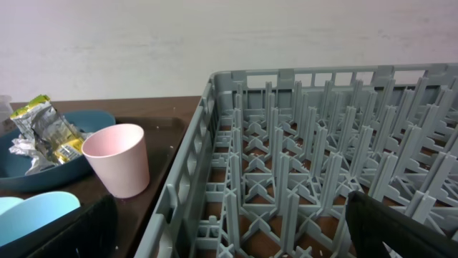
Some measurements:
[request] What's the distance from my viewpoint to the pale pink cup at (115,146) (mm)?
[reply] 333 millimeters
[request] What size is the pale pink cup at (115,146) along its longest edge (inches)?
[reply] 4.0 inches
